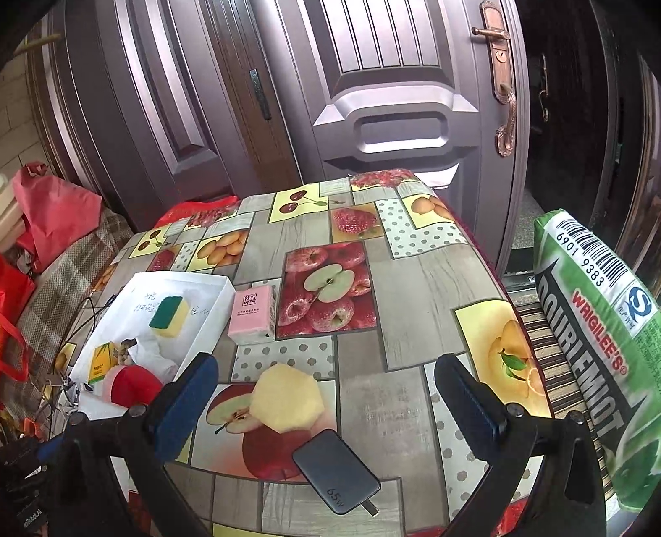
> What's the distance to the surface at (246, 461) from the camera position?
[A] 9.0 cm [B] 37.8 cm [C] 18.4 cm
C
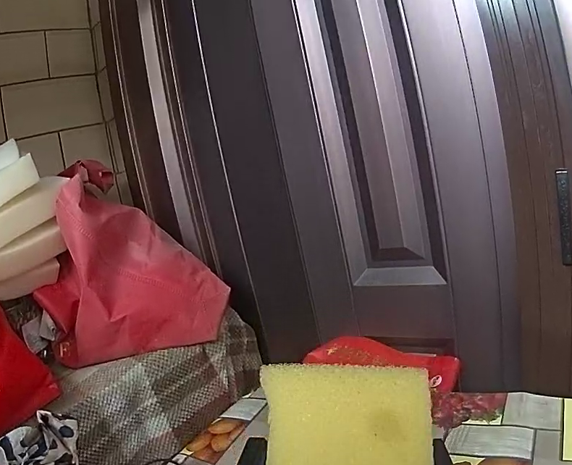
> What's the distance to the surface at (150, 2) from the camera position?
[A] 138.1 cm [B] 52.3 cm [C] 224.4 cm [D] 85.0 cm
D
